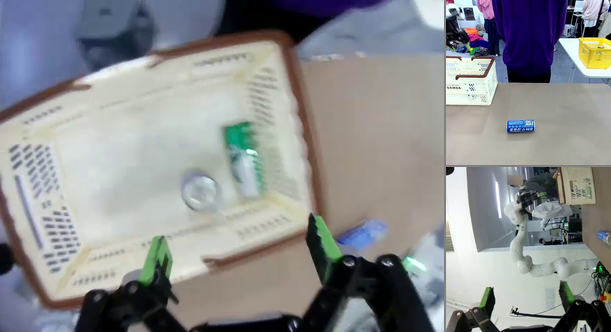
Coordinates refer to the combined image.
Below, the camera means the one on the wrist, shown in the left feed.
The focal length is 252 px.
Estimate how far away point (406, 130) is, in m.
0.54
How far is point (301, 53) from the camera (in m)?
1.31
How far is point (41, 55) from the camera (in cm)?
104.7
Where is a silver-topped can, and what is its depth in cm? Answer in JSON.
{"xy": [199, 190], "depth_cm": 32.9}
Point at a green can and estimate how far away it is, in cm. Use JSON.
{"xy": [241, 158], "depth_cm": 41.9}
